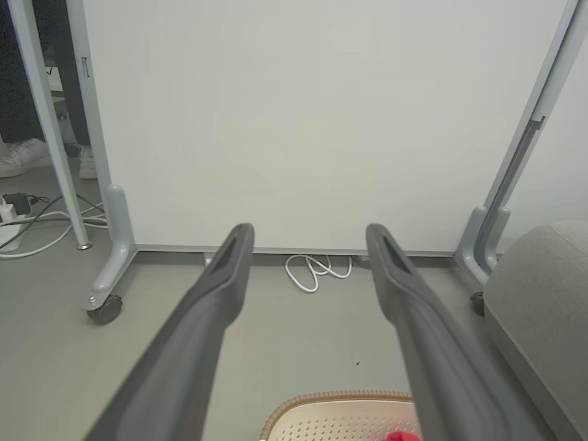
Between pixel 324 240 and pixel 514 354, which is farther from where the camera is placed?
pixel 324 240

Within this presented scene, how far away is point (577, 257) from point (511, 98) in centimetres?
40.5

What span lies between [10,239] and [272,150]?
789 mm

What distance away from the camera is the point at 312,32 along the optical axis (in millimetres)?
570

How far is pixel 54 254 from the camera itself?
87.2 cm

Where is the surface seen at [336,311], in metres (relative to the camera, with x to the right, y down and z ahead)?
(0.109, 0.232, 0.759)

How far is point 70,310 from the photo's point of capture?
71.0 centimetres

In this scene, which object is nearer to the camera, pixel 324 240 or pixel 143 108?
pixel 143 108

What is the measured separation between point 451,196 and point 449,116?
22.2 cm

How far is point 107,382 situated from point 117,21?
0.669 meters

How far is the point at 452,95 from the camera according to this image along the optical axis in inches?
25.28

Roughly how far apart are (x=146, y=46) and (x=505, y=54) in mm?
752

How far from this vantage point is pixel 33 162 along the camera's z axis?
52.80 inches

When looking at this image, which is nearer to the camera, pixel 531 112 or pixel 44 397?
pixel 44 397

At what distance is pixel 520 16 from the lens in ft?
1.837

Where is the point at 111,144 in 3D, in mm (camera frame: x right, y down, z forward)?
(-395, -166, 669)

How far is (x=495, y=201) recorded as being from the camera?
80.3cm

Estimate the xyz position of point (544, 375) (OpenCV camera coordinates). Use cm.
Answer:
(43.6, 27.3, 47.5)

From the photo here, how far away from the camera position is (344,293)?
81.4 centimetres

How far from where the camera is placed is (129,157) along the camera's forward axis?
687 millimetres

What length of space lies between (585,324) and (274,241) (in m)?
0.660
